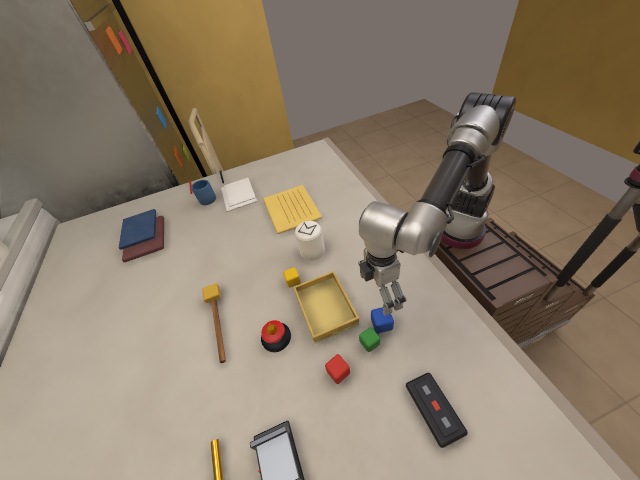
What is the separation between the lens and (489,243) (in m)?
1.14

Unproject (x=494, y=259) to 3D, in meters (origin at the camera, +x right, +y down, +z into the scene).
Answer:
(0.659, 0.074, 1.089)

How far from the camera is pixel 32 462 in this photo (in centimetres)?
80.4

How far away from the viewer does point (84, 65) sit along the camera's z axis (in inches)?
50.83

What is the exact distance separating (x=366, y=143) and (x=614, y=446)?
3057 mm

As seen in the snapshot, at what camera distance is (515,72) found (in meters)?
3.29

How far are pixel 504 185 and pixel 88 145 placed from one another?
3075mm

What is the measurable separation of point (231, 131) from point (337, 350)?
2.34 metres

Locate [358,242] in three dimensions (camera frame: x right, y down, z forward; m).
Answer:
(0.159, 0.010, 1.193)

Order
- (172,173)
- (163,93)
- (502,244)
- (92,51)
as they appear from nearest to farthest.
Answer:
(502,244)
(92,51)
(172,173)
(163,93)

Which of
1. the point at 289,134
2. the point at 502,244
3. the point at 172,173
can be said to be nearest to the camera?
the point at 502,244

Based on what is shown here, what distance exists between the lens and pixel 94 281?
4.078 feet

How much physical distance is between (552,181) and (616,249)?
798 mm

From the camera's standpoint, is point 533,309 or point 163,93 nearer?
point 533,309

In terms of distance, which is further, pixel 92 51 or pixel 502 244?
pixel 92 51

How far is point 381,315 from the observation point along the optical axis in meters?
0.90

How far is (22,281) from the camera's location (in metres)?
1.27

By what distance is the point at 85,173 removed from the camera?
1577 millimetres

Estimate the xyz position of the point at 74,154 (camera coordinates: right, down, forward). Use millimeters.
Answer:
(-1278, -445, 1500)

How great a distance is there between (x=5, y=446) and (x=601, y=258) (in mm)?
3111

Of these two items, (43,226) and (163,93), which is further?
(163,93)

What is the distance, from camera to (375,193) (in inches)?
54.70

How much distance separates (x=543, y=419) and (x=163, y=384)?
3.486 ft
